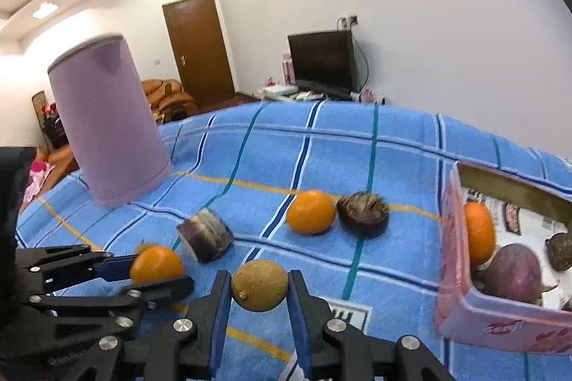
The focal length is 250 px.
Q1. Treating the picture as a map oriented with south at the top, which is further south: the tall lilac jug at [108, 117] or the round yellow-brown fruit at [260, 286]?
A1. the tall lilac jug

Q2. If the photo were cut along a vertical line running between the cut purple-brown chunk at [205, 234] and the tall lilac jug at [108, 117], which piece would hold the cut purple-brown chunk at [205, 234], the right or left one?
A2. right

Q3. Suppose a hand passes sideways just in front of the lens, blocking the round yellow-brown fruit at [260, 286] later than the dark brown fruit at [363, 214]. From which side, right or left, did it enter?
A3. right

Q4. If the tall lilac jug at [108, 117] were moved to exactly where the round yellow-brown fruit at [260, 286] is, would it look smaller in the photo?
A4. no

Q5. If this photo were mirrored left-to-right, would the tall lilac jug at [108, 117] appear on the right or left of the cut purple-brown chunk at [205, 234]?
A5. right

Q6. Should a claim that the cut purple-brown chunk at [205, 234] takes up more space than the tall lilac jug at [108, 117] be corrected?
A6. yes

